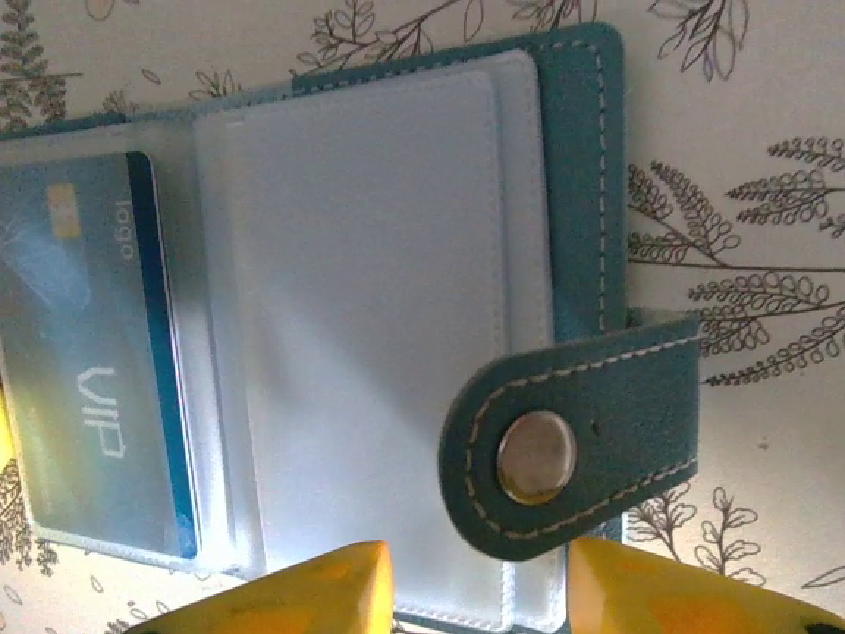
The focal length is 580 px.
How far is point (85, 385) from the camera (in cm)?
12.6
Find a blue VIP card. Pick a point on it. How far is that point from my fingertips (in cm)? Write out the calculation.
Where the fingertips would meet: at (481, 570), depth ≈ 9.3 cm
Blue VIP card: at (85, 330), depth ≈ 12.3 cm
Ahead = object depth - fingertip depth = 12.3 - 9.3 = 3.0 cm
Right of the fingertips ≈ -8.6 cm
Down from the fingertips ≈ -4.0 cm
Distance = sqrt(ahead^2 + right^2 + down^2) = sqrt(3.0^2 + (-8.6)^2 + (-4.0)^2) = 9.9 cm
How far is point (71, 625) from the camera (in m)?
0.162
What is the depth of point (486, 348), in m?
0.093
